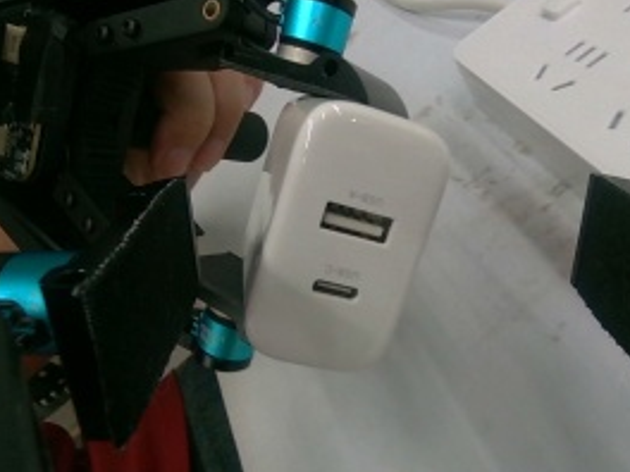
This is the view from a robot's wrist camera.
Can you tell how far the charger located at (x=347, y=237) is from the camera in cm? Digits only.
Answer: 9.6
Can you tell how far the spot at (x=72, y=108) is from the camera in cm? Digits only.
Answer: 15.5
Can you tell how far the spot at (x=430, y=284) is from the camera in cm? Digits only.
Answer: 20.1
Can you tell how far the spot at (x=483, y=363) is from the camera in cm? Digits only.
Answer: 16.9
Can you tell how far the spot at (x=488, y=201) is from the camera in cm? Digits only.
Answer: 20.7
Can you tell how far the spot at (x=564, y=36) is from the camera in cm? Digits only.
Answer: 19.3
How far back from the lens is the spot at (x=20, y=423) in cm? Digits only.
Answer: 5.5
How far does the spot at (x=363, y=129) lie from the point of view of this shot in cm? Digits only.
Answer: 9.1
